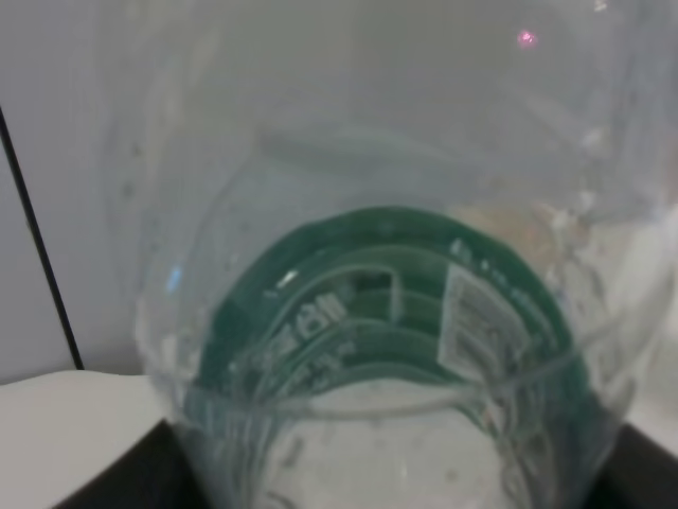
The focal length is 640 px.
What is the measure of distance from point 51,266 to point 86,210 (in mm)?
40

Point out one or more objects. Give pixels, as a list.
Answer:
- bottle (393, 306)

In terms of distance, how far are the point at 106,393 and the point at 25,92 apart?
0.508ft

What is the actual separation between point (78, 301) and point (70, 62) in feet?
0.46

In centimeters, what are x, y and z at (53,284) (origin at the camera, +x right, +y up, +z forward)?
(-16.7, -1.5, 37.1)

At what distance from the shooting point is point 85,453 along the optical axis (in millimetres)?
301

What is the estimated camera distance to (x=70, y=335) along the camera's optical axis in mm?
385

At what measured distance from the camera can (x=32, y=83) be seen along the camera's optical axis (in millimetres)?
311

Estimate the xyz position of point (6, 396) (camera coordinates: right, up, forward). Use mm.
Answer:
(-173, -70, 331)

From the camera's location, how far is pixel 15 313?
371 mm

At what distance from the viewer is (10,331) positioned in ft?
1.23

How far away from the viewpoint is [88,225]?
14.24 inches

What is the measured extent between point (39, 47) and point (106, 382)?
17.1cm

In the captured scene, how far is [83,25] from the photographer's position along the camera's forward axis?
12.02 inches

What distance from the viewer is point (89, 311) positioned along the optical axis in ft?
1.26
